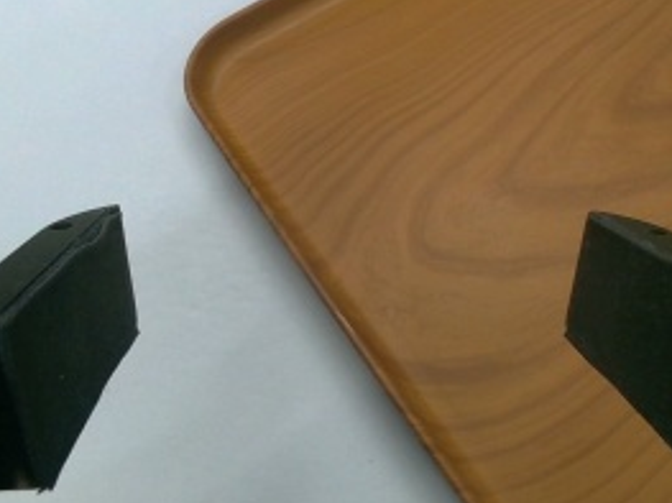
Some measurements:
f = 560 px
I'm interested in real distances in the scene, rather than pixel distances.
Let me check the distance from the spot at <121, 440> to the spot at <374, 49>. They're about 17.3 centimetres apart.
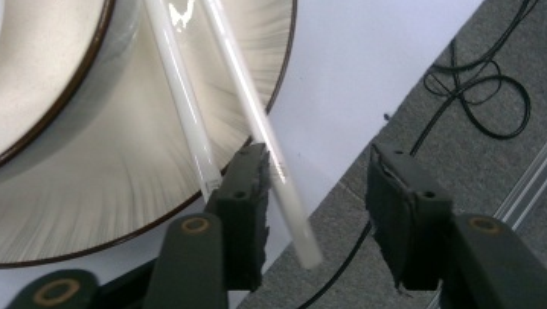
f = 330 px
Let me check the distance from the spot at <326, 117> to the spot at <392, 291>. They're about 88.5 centimetres apart.
